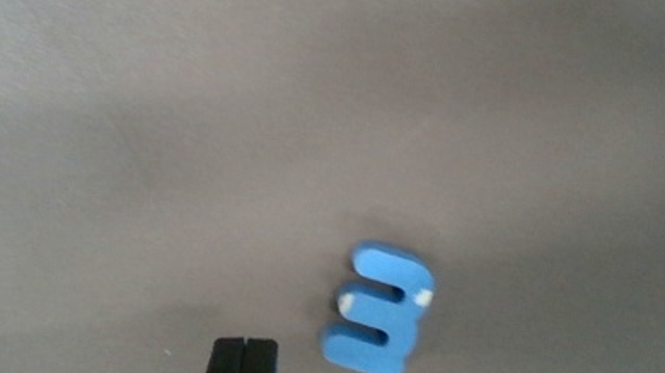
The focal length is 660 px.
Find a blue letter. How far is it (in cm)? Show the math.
Pixel: (379, 312)
Opposite edges: (357, 372), (401, 250)
Span in the image = √((401 - 357)² + (372 - 250)²) = 130 px
Physical span ≈ 3.8 cm
Depth = focal length × physical span / span in the image = 660 × 3.8 / 130 = 19.3 cm
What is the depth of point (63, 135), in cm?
18.4
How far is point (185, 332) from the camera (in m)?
0.195
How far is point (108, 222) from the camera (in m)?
0.189
